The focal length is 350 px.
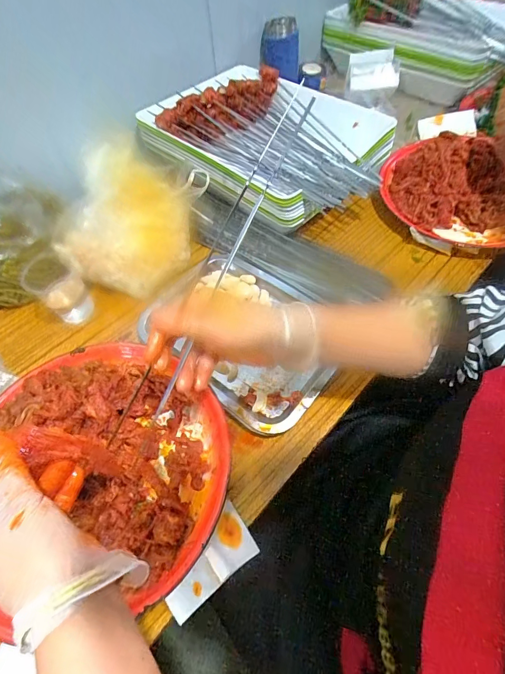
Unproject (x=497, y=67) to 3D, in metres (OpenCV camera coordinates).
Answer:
(0.552, -0.607, 0.799)

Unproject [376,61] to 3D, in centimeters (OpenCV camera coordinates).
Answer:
(27.3, -60.7, 78.1)

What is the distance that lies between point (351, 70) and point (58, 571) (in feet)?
3.110

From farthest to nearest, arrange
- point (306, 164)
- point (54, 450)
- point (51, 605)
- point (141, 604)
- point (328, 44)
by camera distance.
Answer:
1. point (328, 44)
2. point (306, 164)
3. point (141, 604)
4. point (54, 450)
5. point (51, 605)

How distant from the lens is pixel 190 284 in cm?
52.1

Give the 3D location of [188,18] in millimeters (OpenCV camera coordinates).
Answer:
(-126, -634, 706)

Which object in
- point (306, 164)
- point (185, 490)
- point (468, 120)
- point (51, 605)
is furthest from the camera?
point (468, 120)

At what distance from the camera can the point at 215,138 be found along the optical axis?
2.034 feet

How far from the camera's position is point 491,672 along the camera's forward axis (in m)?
0.160

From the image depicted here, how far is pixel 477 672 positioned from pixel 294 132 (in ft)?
2.265

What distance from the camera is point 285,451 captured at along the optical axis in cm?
39.7

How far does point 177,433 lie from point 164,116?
52.6cm

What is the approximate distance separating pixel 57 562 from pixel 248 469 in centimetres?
22.2

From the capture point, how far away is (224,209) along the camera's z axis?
2.025ft

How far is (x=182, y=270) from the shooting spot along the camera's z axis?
20.85 inches

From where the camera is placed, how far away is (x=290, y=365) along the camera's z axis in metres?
0.326

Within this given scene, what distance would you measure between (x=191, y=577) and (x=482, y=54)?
1.062 metres

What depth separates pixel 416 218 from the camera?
583 millimetres

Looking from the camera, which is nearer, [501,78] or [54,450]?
[54,450]

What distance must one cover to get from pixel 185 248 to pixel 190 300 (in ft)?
0.807

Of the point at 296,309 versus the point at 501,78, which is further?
the point at 501,78

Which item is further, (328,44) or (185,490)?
(328,44)

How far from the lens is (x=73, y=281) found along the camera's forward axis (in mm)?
503
